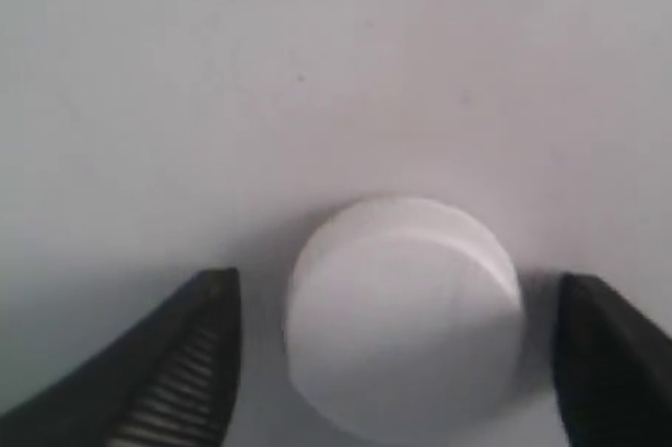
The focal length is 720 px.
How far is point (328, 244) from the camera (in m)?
0.110
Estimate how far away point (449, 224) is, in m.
0.112
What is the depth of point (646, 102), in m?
0.118
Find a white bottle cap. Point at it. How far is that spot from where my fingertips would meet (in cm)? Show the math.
Where the fingertips would meet: pixel (409, 325), depth ≈ 12.0 cm
White bottle cap: pixel (402, 320), depth ≈ 10.8 cm
Ahead = object depth - fingertip depth = 10.8 - 12.0 = -1.2 cm
Right of the fingertips ≈ -0.1 cm
Down from the fingertips ≈ -0.4 cm
Distance = √(ahead² + right² + down²) = √((-1.2)² + (-0.1)² + (-0.4)²) = 1.3 cm
